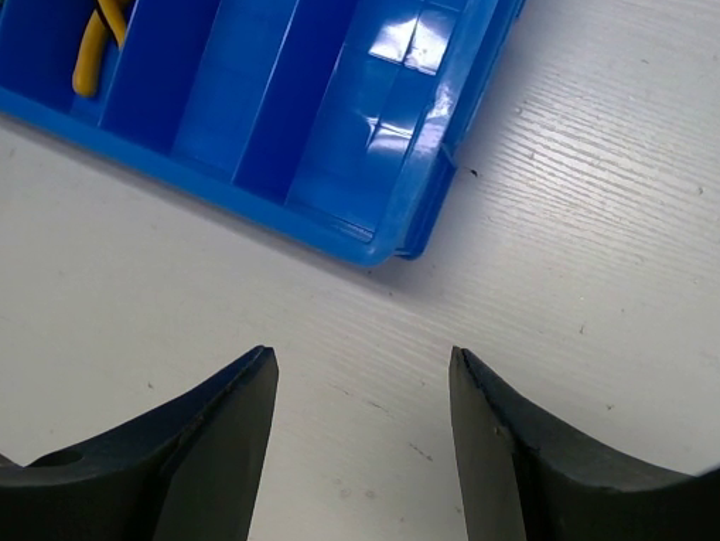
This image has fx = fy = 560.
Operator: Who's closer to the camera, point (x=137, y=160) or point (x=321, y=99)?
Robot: Point (x=137, y=160)
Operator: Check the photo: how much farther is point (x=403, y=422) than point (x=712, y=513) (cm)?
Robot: Roughly 26.9 cm
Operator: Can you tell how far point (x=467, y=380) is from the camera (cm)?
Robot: Roughly 12.0 cm
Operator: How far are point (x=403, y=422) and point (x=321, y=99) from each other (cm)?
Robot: Roughly 18.6 cm
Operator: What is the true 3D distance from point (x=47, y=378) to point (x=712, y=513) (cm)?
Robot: Roughly 42.7 cm
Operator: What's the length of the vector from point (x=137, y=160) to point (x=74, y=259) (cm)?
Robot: Roughly 15.5 cm
